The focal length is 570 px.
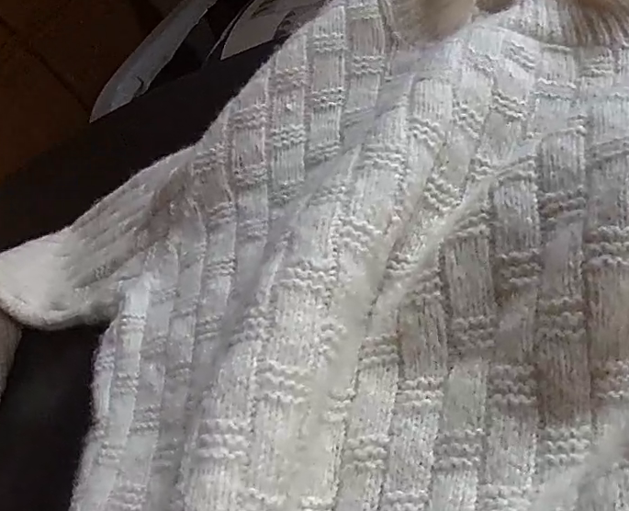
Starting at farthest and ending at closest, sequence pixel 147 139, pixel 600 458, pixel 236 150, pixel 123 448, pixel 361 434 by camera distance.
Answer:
1. pixel 147 139
2. pixel 236 150
3. pixel 123 448
4. pixel 361 434
5. pixel 600 458

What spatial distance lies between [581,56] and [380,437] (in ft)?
0.64

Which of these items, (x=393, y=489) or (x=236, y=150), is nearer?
(x=393, y=489)

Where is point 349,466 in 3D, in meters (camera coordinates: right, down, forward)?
(0.010, 0.065, 0.167)

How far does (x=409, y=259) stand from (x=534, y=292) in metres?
0.05

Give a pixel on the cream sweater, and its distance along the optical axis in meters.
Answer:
[492,371], 0.166 meters

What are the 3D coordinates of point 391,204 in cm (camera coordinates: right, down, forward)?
(2.7, -1.9, 20.6)

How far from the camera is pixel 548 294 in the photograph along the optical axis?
167mm

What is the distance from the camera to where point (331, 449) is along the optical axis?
0.17 meters

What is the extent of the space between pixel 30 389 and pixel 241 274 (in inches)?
7.64

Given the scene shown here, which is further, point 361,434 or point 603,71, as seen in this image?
point 603,71

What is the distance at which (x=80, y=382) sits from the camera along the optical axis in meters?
0.30

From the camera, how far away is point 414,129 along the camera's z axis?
22.9 centimetres

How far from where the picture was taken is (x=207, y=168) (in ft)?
1.05

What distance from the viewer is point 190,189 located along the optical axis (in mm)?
316

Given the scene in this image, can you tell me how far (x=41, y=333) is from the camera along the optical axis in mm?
371

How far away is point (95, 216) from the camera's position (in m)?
0.38

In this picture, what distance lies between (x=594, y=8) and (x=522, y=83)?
0.08 meters
